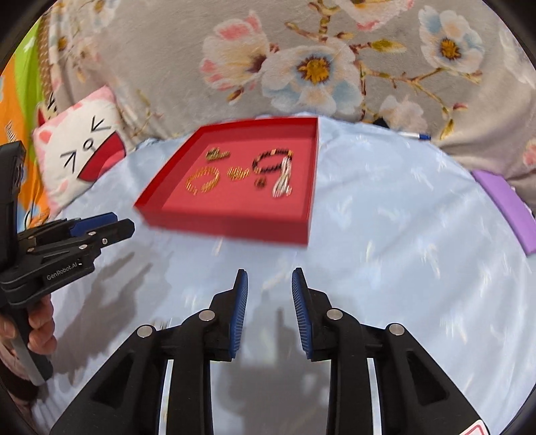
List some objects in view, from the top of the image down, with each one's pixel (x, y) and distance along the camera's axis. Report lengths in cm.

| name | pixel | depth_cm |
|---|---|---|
| gold hair clip | [214, 154] | 36.7 |
| dark bead bracelet | [257, 170] | 32.3 |
| gold hair clip | [239, 173] | 33.1 |
| small brown bead | [260, 182] | 30.3 |
| gold bracelet | [208, 186] | 31.8 |
| silver cord | [282, 187] | 28.2 |
| red box | [235, 207] | 28.4 |

